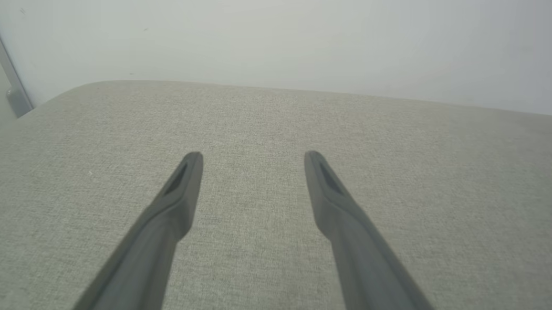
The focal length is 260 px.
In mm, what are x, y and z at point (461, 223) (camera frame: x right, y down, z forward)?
(156, 58, 222)

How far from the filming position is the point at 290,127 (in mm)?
321

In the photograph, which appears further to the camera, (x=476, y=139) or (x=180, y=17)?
(x=180, y=17)

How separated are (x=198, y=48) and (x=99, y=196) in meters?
0.467

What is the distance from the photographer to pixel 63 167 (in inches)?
9.51

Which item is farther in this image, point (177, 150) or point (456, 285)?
point (177, 150)

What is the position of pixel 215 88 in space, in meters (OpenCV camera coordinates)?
(-0.104, -0.115, 0.431)

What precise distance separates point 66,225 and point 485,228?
0.341 metres

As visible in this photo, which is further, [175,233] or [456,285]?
[456,285]

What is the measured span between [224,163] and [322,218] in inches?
7.26

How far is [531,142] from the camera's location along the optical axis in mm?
337

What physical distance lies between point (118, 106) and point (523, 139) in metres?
0.554

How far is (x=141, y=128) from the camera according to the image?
0.300 meters

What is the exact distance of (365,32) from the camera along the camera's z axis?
55.1 centimetres

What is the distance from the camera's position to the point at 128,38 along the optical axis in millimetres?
572

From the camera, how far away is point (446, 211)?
0.758 feet

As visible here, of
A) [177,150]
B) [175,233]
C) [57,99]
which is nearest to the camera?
[175,233]

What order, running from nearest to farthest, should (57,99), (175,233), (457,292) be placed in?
(175,233) < (457,292) < (57,99)

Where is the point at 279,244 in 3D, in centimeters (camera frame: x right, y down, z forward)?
(0.3, 6.7, 19.5)

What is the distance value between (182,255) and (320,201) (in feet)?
0.455

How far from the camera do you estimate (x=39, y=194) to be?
214mm

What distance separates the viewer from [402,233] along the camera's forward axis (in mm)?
211

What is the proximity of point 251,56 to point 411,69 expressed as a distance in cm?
37.5
